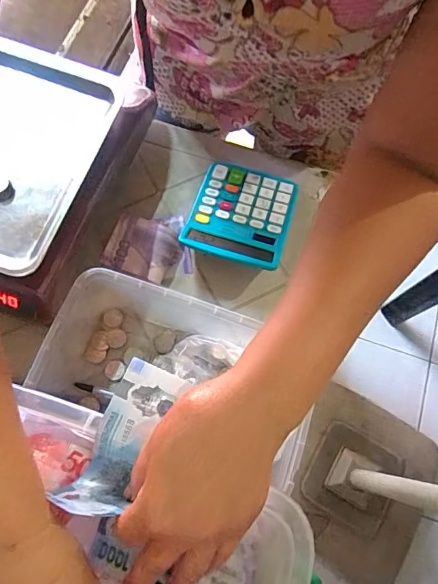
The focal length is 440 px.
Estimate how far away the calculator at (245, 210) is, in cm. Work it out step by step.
Endpoints: (193, 202), (288, 230)
Physical size ≈ 12.0 cm
Size in the image = √((288 - 193)² + (230 - 202)²) = 99 px
Depth = focal length · physical size / size in the image = 440 · 12.0 / 99 = 53.3 cm
